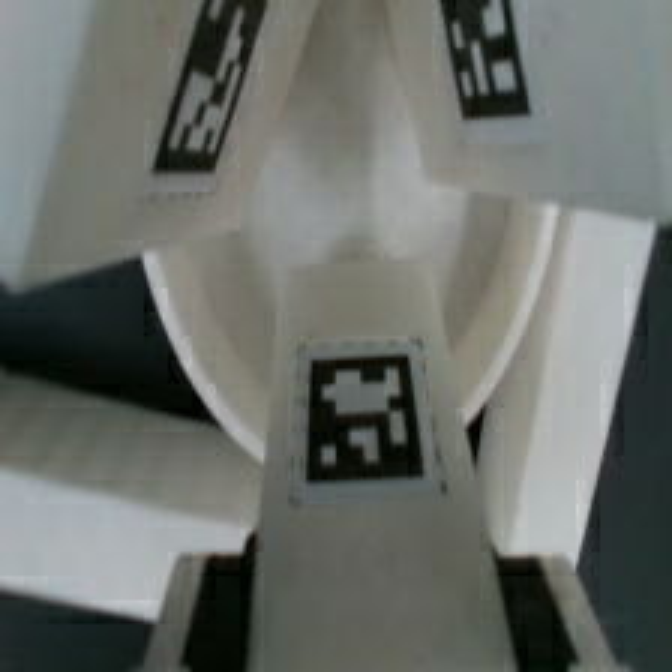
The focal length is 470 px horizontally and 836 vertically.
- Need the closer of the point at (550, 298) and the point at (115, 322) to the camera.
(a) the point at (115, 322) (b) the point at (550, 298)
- (b) the point at (550, 298)
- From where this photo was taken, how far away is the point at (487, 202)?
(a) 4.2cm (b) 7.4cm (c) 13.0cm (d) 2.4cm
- (c) 13.0cm
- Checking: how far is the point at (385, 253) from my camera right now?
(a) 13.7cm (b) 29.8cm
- (a) 13.7cm
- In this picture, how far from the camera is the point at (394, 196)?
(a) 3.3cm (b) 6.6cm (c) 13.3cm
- (c) 13.3cm
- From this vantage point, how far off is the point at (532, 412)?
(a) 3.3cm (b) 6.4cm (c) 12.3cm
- (c) 12.3cm
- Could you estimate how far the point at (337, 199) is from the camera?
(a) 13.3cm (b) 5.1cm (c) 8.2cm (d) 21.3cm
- (a) 13.3cm
